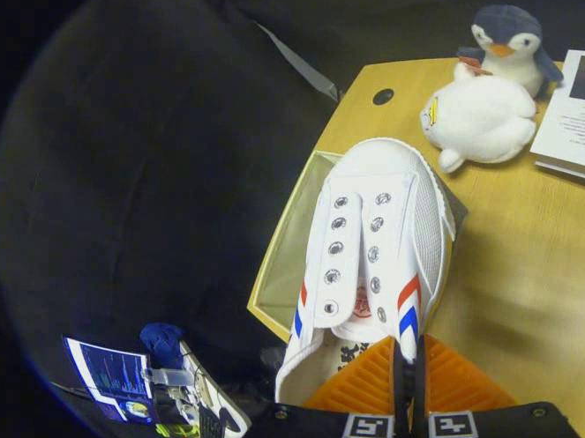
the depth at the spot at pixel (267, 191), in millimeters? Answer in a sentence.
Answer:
The spot at pixel (267, 191) sits 1117 mm from the camera.
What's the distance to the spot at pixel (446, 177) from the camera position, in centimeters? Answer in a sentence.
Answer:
The spot at pixel (446, 177) lies at roughly 42.4 cm from the camera.
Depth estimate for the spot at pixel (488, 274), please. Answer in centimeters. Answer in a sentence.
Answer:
In camera coordinates, the spot at pixel (488, 274) has a depth of 32.2 cm.
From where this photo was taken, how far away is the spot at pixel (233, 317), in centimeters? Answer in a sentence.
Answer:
The range from the camera to the spot at pixel (233, 317) is 119.0 cm.
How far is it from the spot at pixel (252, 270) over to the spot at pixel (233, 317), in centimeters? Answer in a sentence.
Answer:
The estimated distance from the spot at pixel (233, 317) to the spot at pixel (252, 270) is 26.2 cm.
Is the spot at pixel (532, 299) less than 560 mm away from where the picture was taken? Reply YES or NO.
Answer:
YES
